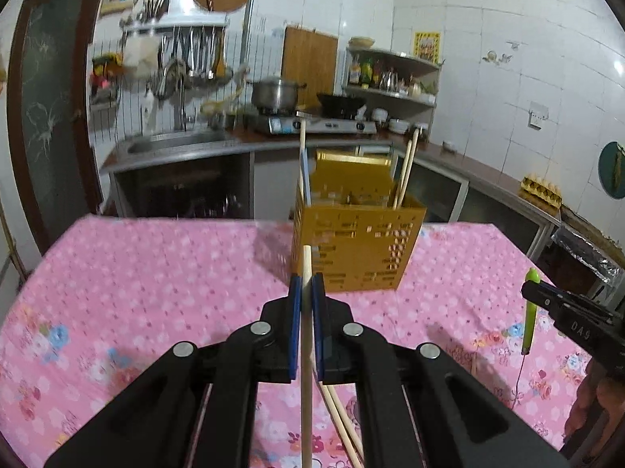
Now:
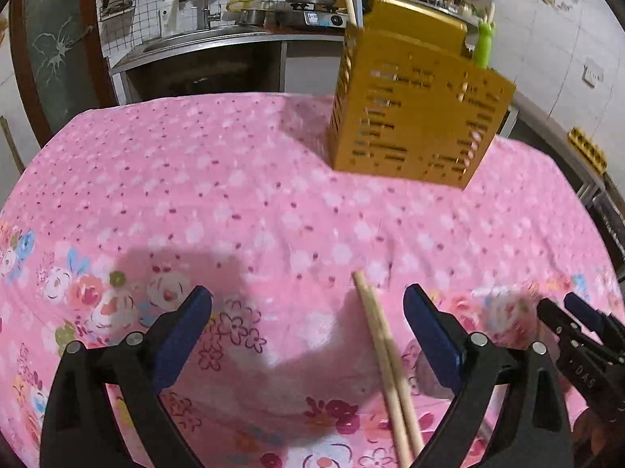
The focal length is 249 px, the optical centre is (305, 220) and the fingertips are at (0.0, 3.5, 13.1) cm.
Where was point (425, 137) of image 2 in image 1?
[357, 263]
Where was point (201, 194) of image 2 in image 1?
[207, 316]
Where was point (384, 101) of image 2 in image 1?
[324, 249]
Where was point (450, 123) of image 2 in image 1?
[375, 250]
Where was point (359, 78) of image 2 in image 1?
[304, 238]
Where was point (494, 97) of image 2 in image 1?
[408, 225]
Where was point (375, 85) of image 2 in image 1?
[316, 240]
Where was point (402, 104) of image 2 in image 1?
[336, 248]
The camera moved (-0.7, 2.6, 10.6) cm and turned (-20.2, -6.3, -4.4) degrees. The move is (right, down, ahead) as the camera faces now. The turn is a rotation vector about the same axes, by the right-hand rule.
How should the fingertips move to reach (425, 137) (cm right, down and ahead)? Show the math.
In image 1: (357, 263)
Lens distortion: too large to triangulate
Estimated depth ≈ 18.8 cm
Right of the camera ≈ 10.3 cm
Down from the camera ≈ -7.2 cm
Offset = (right, down, depth) - fingertips = (10.3, -7.2, 18.8) - (0.0, 3.5, 13.1) = (10.3, -10.7, 5.7) cm
Between the fingers? no
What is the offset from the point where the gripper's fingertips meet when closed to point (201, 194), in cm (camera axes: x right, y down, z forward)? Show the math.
In image 1: (207, 316)
Lens distortion: too large to triangulate
Estimated depth ≈ 18.6 cm
Right of the camera ≈ -8.3 cm
Down from the camera ≈ -2.1 cm
Offset = (right, down, depth) - fingertips = (-8.3, -2.1, 18.6) - (0.0, 3.5, 13.1) = (-8.3, -5.6, 5.5) cm
Between the fingers? no
